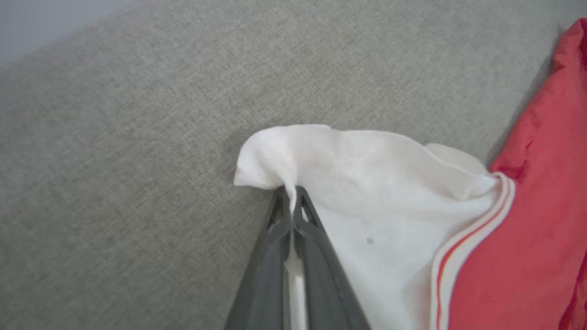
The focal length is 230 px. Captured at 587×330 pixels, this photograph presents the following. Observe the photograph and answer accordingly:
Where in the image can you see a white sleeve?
(367, 183)

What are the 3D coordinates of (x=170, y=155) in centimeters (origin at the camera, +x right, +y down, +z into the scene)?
(-6.3, -0.1, 11.6)

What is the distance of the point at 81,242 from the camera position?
10.1 centimetres

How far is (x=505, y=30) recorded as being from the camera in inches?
8.31

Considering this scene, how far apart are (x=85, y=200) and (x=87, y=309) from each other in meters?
0.050

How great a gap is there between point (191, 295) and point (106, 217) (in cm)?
5.6

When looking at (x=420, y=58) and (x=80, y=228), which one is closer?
(x=80, y=228)

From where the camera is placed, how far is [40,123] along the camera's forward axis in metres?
0.094

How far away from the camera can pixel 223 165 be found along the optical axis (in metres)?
0.123

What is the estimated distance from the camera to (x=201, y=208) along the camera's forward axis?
4.60 inches

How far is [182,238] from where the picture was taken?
113 millimetres

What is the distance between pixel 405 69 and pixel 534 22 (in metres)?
0.211

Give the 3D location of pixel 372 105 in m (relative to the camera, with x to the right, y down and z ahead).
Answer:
(0.053, -0.035, 0.152)

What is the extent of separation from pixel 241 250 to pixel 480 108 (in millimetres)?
209

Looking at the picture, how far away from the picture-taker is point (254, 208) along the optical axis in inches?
4.90

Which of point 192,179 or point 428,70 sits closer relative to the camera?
point 192,179

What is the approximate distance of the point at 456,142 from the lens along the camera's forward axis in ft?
0.549
